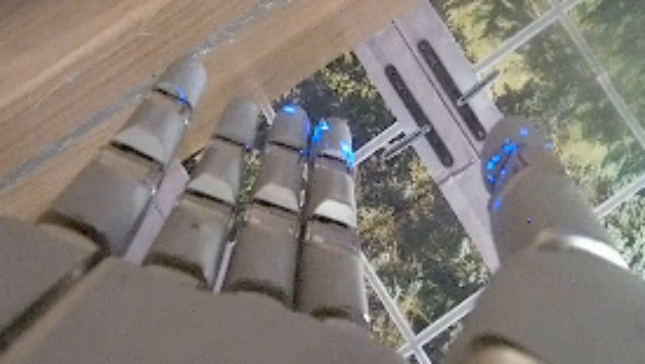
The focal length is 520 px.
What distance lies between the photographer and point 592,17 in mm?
571

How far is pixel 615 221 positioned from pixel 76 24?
559 millimetres

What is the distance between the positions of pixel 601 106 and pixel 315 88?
1.048 ft

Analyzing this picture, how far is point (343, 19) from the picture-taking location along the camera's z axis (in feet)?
1.54

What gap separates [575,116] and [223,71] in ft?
1.30

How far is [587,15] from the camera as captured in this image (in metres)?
0.57

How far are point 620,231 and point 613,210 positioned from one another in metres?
0.02

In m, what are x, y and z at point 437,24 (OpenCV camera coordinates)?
(0.131, -0.164, 0.583)

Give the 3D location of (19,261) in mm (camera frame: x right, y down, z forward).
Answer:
(-41, 10, 73)

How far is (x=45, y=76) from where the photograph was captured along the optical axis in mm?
256

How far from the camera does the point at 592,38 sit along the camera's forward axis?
1.872 feet

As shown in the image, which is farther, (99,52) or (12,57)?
(99,52)

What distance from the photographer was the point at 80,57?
0.852 ft

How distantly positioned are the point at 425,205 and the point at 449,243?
0.05 meters

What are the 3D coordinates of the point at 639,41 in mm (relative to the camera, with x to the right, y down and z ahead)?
(352, -145, 566)

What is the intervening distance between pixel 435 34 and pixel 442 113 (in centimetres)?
8.4

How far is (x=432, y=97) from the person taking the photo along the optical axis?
58.4 cm

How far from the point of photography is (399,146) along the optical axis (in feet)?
1.93

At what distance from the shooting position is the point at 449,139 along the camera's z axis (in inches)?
22.96
